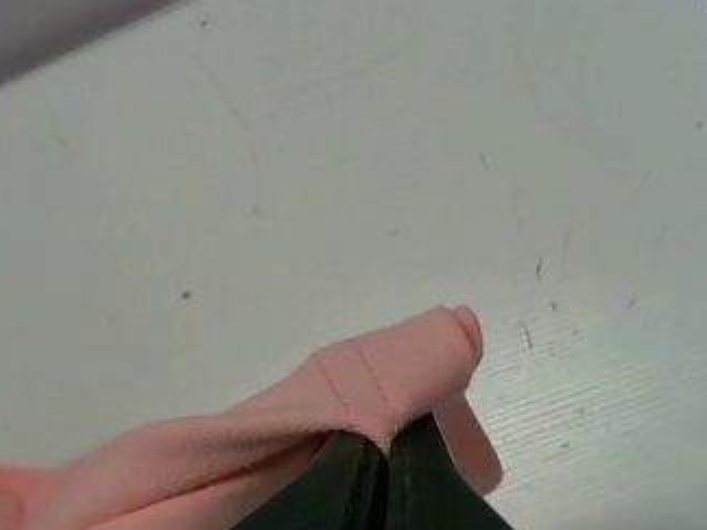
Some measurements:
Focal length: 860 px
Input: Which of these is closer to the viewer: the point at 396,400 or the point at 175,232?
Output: the point at 396,400
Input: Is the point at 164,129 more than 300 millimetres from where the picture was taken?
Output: yes
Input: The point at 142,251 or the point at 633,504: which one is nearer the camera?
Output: the point at 633,504
